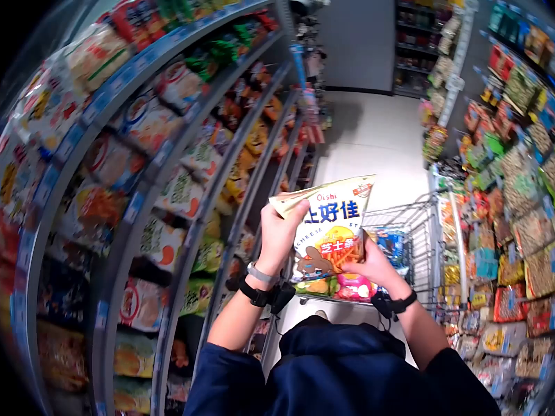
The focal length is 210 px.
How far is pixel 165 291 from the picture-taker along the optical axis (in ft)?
1.900

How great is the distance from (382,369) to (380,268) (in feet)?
0.667

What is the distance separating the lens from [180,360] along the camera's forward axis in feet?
2.154

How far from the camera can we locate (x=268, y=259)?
0.373 metres

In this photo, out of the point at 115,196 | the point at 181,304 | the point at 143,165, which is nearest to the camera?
the point at 115,196

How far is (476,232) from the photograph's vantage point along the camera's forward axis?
793 millimetres

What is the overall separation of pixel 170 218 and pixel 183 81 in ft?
1.523

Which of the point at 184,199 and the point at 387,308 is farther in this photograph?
the point at 184,199

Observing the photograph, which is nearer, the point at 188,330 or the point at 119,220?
the point at 119,220

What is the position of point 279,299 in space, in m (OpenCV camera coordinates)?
(0.001, 0.180, 0.394)

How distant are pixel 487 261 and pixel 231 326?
1.232 m

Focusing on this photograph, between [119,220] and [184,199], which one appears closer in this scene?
[119,220]

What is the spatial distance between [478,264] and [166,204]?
143.7 centimetres

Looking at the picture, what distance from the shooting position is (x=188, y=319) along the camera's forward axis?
762 mm

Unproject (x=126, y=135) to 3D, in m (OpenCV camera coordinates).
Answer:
(-0.438, -0.209, 0.475)

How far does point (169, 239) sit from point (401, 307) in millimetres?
654

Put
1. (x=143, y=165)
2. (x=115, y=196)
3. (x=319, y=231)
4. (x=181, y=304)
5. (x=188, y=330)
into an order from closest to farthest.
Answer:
(x=319, y=231) < (x=115, y=196) < (x=143, y=165) < (x=181, y=304) < (x=188, y=330)

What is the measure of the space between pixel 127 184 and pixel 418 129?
85.00 inches

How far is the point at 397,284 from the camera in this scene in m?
0.361

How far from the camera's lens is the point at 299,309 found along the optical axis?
4.660ft

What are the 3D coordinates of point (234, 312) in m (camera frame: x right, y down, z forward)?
(-0.087, 0.200, 0.371)

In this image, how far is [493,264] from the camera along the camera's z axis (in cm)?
64.9

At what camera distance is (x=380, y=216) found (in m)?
0.957
